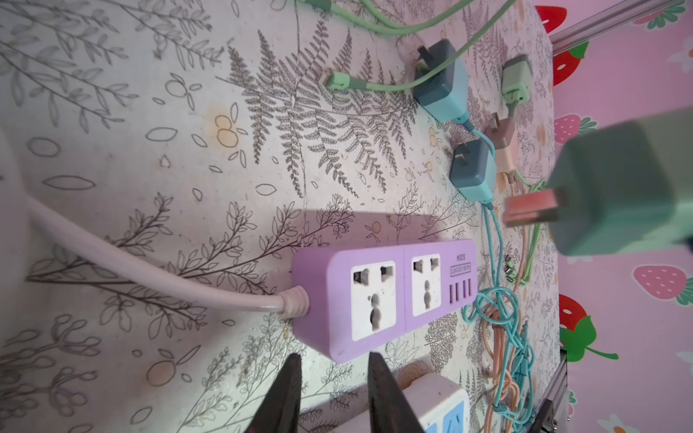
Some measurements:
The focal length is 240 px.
**Suppose the lens is sharp at the distance of the plug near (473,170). Is the purple power strip blurry from being behind the focus or in front of the focus?**
in front of the focus

**With x increasing toward the image's left edge, which of the plug or the purple power strip has the smaller x?**
the plug

**To touch the plug and then the purple power strip, should the gripper travel to the left or right?**
left

**Treating the picture as a map oriented with north at the top, which is further south: the plug or the purple power strip?**
the purple power strip

**In 'the purple power strip is ___ the camera than the plug', which phrase, farther from or closer to, would make the sentence wrong?**
farther from

